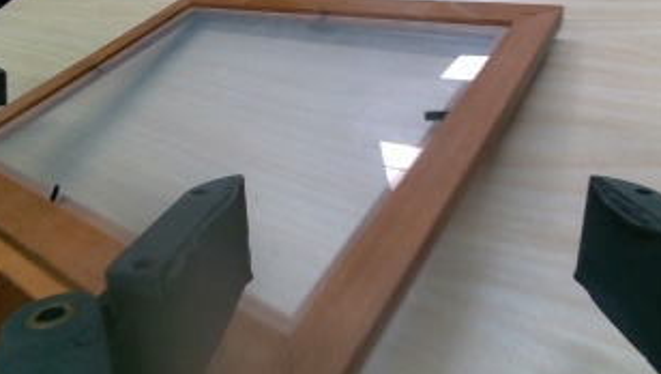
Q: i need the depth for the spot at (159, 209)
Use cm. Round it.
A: approx. 23 centimeters
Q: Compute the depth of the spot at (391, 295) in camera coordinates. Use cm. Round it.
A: approx. 12 centimeters
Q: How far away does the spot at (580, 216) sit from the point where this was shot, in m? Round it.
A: approx. 0.15 meters
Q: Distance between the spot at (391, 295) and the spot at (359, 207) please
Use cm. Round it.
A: approx. 7 centimeters
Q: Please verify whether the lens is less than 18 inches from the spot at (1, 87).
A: yes
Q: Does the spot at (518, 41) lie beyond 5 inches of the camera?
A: yes
